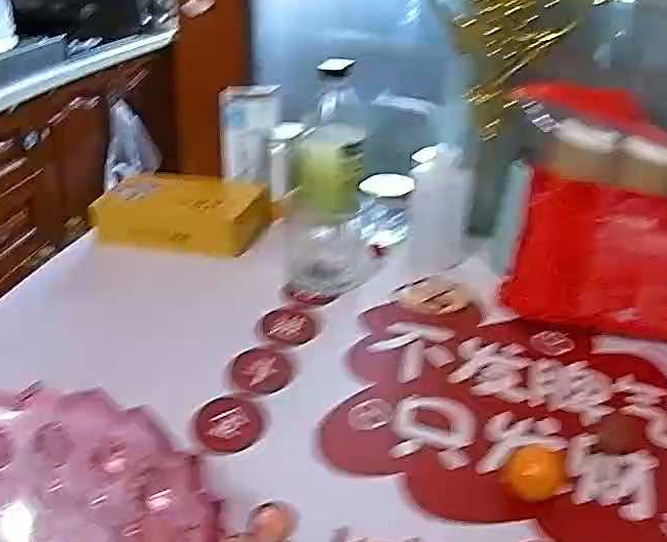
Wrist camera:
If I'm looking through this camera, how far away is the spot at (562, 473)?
Roughly 398 mm from the viewpoint.
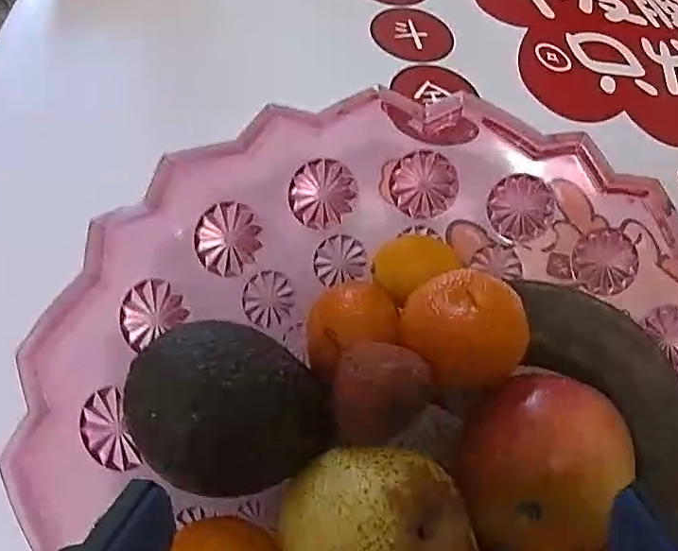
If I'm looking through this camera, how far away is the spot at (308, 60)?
Roughly 354 mm from the viewpoint.
